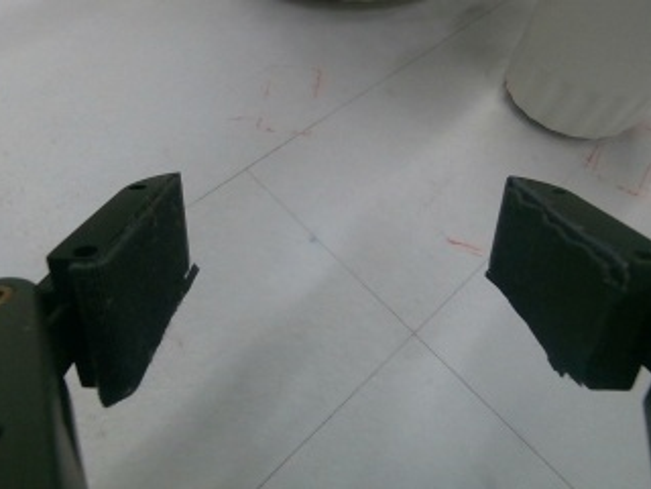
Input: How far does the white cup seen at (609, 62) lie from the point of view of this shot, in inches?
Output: 6.5 in
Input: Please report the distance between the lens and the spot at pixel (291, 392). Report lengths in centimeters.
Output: 14.1 cm
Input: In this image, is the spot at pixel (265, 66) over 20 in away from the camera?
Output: No
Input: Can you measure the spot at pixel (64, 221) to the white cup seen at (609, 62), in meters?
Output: 0.213 m
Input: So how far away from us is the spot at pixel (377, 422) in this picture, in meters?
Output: 0.138 m
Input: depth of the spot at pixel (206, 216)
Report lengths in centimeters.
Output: 17.0 cm
